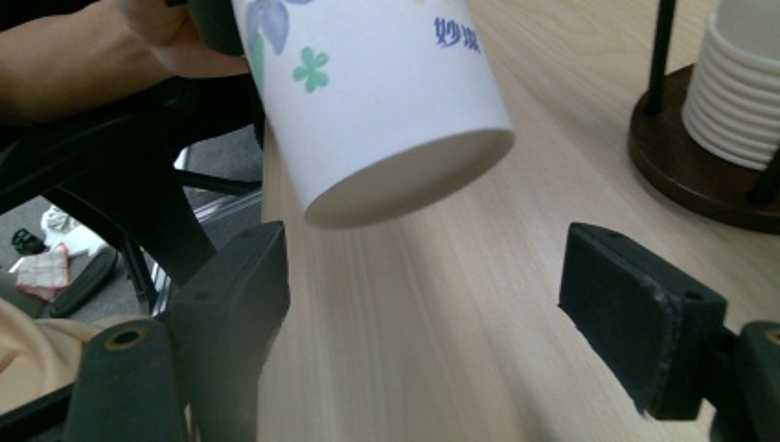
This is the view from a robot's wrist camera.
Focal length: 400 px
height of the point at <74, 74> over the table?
9 cm

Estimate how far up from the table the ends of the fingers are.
8 cm

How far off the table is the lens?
16 cm

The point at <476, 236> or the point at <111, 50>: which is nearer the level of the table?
the point at <476, 236>

